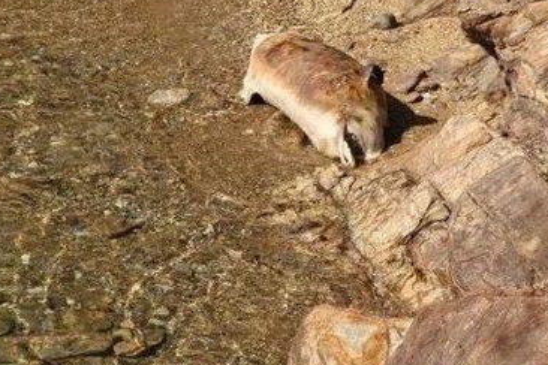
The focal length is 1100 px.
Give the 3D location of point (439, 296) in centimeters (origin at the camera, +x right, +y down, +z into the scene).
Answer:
(139, 96, 935)

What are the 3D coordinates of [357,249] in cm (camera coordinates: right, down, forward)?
(75, 60, 1002)

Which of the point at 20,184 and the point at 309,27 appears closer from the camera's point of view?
the point at 20,184

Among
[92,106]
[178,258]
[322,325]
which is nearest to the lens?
[322,325]

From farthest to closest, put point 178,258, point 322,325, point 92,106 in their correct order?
point 92,106, point 178,258, point 322,325

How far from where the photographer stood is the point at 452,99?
1219 centimetres

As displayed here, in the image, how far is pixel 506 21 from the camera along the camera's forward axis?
11.4 m

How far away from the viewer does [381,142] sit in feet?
36.6

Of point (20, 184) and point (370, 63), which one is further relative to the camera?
point (370, 63)

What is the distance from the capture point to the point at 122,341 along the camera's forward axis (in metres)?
8.69

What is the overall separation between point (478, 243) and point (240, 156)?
3.04 meters

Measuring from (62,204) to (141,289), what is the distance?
1.47 meters

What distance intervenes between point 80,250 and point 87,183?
109 cm

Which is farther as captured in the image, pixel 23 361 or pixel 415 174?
pixel 415 174

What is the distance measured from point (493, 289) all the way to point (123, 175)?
3.86 metres

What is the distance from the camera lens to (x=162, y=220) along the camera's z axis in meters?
10.2

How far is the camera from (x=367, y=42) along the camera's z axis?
1320cm

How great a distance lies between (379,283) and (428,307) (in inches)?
76.8

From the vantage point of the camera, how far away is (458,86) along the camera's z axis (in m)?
12.3

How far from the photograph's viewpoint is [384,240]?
991cm

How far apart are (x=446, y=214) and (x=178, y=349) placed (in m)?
2.63

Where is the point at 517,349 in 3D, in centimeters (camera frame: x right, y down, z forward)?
(158, 108, 723)

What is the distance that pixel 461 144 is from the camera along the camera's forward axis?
32.6 feet
